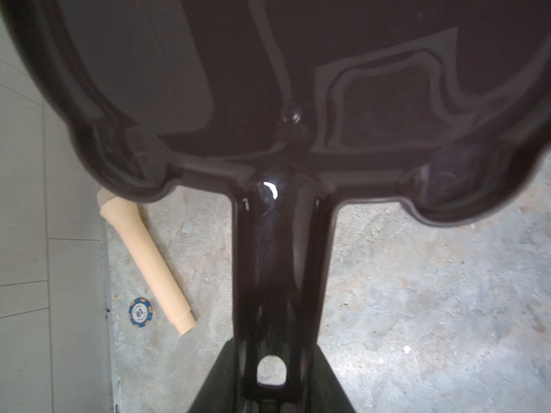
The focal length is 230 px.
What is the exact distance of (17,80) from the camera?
35.4 cm

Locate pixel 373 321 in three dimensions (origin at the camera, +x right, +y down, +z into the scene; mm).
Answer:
(122, 136, 284)

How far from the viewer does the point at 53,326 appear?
0.320 metres

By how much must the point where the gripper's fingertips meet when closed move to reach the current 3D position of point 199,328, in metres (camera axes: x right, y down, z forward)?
(-0.105, 0.109, 0.229)

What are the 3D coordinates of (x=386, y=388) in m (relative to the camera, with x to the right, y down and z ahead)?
(0.134, 0.205, 0.270)

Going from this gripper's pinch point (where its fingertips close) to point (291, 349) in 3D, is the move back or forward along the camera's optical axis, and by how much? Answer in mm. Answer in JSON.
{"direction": "back", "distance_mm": 25}

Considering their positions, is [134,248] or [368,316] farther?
[134,248]

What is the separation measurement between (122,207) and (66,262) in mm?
146

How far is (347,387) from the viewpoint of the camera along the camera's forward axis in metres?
0.277

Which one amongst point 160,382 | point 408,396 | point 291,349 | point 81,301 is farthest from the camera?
point 81,301

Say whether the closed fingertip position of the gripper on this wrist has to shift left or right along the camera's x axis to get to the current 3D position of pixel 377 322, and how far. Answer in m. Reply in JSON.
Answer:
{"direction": "right", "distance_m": 0.131}

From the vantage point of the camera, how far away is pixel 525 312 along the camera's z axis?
26.1 centimetres

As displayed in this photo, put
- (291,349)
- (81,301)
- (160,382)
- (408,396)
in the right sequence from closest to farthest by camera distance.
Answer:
(291,349) → (408,396) → (160,382) → (81,301)

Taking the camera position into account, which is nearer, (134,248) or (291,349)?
(291,349)

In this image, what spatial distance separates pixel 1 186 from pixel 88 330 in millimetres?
239

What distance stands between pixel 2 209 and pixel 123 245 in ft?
0.494

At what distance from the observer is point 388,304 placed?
285 mm

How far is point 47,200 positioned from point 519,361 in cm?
66.2

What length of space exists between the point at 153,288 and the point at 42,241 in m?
0.194

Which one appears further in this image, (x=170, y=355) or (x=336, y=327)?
(x=170, y=355)

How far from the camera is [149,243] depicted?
13.14 inches

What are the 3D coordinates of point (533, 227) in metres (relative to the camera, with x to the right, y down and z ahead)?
(0.295, 0.023, 0.274)

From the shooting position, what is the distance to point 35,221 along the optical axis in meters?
0.332

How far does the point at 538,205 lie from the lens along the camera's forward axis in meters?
0.277

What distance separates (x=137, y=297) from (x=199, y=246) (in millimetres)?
126

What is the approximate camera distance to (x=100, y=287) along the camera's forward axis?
40.2cm

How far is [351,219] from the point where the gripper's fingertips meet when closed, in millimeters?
245
